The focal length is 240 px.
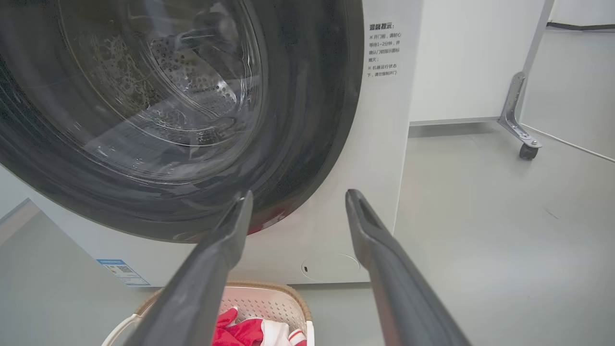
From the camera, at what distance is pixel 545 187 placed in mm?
691

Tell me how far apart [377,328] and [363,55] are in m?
0.47

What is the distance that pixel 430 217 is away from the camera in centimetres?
66.8

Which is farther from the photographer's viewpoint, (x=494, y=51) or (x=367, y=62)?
(x=494, y=51)

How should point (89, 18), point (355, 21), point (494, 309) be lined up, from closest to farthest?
1. point (355, 21)
2. point (89, 18)
3. point (494, 309)

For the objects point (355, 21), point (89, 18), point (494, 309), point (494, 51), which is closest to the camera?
point (355, 21)

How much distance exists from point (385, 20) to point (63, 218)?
0.53 m

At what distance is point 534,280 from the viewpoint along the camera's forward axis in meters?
0.48

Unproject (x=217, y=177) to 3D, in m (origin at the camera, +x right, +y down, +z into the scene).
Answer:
(-0.122, -0.019, 0.319)

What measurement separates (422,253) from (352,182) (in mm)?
380

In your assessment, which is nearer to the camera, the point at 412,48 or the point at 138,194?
the point at 412,48

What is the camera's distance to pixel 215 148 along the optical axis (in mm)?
325

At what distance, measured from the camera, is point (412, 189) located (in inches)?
30.45

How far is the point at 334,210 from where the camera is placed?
35.0cm

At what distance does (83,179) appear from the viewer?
1.027 ft

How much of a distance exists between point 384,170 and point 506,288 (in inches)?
16.86

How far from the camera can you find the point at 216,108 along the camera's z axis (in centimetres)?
31.8

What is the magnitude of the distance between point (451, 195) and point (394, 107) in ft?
1.95

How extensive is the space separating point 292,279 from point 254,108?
331 millimetres

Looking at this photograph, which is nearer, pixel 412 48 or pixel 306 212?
pixel 412 48

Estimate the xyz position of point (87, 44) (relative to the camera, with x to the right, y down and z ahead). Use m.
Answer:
(-0.273, -0.180, 0.275)

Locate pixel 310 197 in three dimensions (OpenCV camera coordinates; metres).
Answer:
(0.003, 0.009, 0.313)

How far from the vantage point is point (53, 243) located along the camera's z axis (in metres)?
0.83
